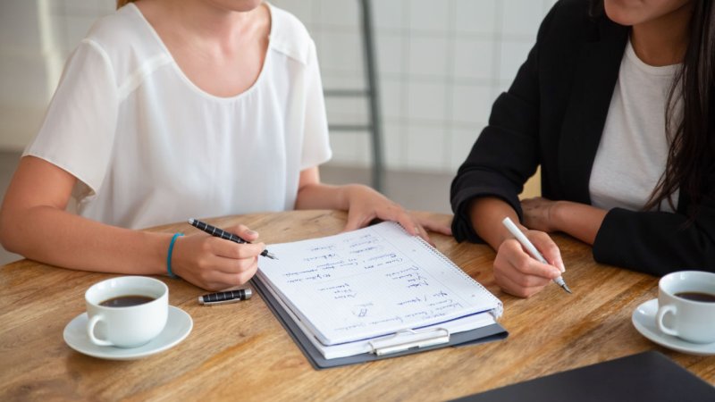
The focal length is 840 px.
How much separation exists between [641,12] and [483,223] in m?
0.45

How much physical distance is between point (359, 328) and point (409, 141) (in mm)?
3187

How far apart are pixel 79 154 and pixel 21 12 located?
10.7 ft

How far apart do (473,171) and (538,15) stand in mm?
2466

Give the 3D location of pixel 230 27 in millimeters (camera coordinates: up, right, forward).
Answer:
(364, -266, 1766)

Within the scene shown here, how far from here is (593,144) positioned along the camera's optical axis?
64.0 inches

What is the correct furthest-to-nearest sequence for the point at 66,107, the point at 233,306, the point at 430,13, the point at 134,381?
the point at 430,13, the point at 66,107, the point at 233,306, the point at 134,381

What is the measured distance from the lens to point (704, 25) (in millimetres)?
1438

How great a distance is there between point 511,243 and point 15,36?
3878 millimetres

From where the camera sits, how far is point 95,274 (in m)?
1.38

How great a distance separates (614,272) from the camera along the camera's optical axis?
55.2 inches

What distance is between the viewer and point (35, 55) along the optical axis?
445 cm

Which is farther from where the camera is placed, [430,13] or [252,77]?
[430,13]

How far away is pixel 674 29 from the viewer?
1551mm

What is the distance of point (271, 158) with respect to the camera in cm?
187

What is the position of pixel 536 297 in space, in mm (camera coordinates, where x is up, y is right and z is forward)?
(-149, 275, 1297)

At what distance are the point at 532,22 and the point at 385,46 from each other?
71 cm

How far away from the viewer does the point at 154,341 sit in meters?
1.11

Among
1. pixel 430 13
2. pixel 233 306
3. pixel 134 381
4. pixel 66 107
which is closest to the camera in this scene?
pixel 134 381

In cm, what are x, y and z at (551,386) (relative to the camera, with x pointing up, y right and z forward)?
(-22, 24, 102)

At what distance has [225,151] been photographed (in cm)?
180

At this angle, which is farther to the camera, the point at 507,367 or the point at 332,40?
the point at 332,40

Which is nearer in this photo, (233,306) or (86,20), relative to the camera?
(233,306)
